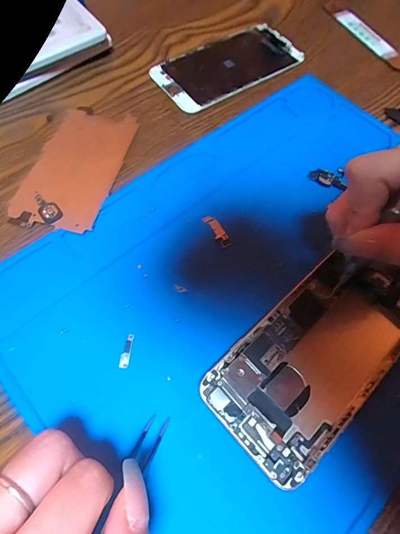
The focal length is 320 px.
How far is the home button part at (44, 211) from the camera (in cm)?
21.0
